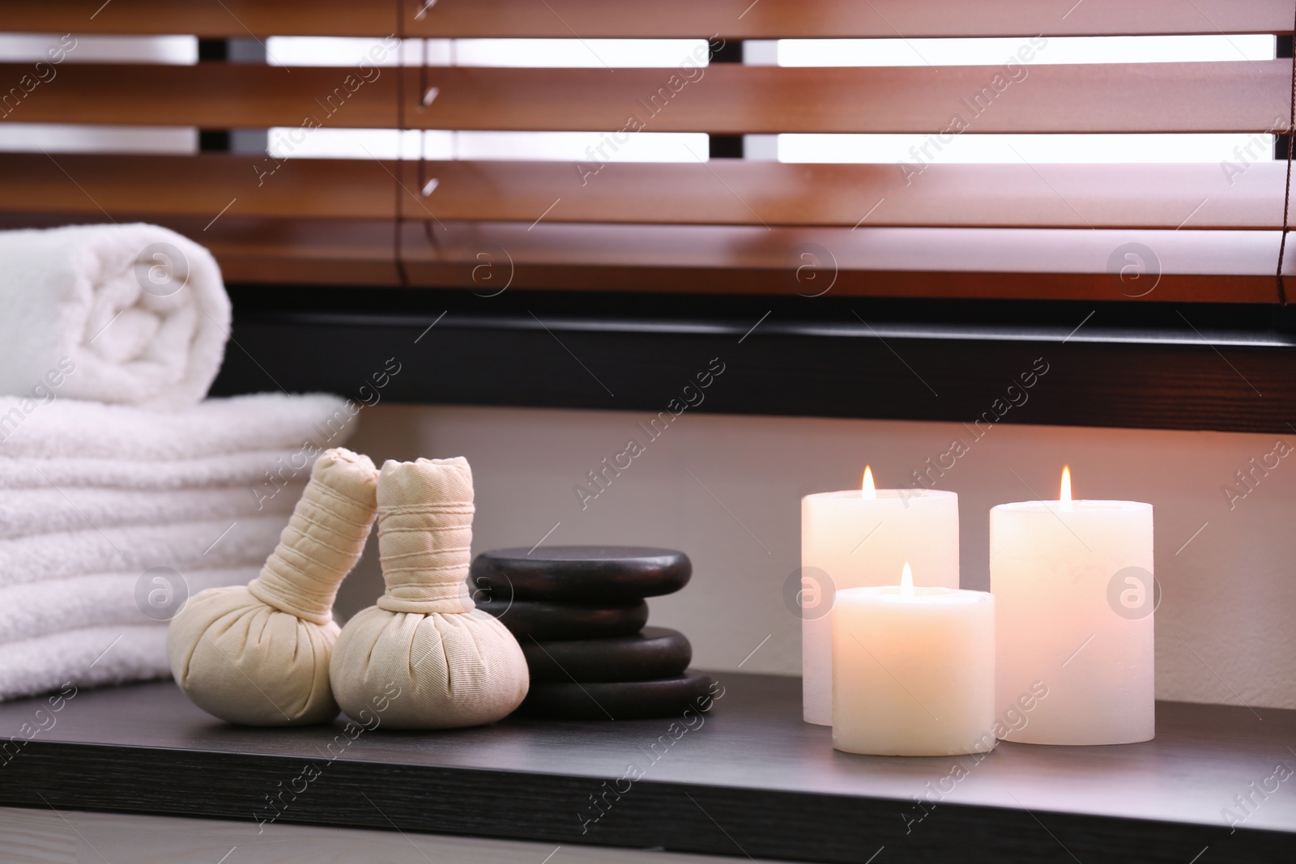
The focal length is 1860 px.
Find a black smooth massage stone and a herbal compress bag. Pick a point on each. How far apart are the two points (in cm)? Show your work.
Black smooth massage stone: at (580, 572), depth ≈ 77.1 cm
Herbal compress bag: at (279, 609), depth ≈ 76.3 cm
Offset in the image plane ≈ 12.4 cm
Depth offset = 77.1 - 76.3 = 0.8 cm
Total distance = sqrt(offset in the image plane^2 + depth offset^2) = sqrt(12.4^2 + 0.8^2) = 12.4 cm
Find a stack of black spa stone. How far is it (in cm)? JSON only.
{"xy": [591, 627], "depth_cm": 77.7}
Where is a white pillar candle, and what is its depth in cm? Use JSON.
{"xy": [1073, 619], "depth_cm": 74.0}
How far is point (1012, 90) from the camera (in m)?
0.844
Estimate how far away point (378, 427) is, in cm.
94.4
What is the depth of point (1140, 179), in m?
0.840
